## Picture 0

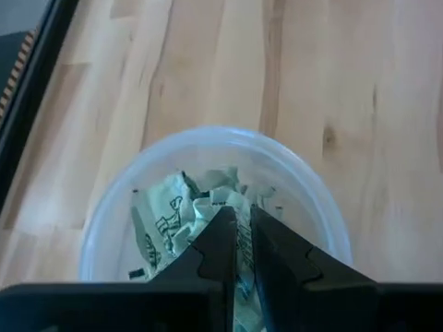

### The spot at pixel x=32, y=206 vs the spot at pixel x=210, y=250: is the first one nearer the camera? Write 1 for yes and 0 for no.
0

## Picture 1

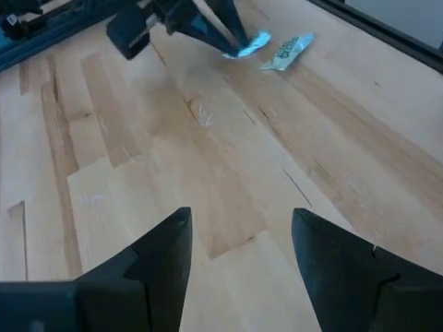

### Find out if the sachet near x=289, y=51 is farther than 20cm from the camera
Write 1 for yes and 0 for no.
1

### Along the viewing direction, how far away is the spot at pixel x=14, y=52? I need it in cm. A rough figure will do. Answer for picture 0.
That's 184cm.

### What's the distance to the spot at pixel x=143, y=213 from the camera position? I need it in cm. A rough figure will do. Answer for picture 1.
It's roughly 23cm from the lens.

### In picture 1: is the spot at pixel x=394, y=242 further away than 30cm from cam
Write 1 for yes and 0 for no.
0

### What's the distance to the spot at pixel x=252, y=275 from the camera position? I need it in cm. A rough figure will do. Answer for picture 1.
19cm or so.

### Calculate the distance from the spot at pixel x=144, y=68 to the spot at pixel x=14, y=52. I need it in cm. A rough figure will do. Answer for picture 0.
It's about 209cm.

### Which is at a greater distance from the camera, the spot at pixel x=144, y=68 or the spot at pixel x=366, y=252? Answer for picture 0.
the spot at pixel x=144, y=68

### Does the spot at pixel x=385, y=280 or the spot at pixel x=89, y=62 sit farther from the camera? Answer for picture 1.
My answer is the spot at pixel x=89, y=62.

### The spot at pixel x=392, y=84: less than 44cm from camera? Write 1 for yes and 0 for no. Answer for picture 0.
1

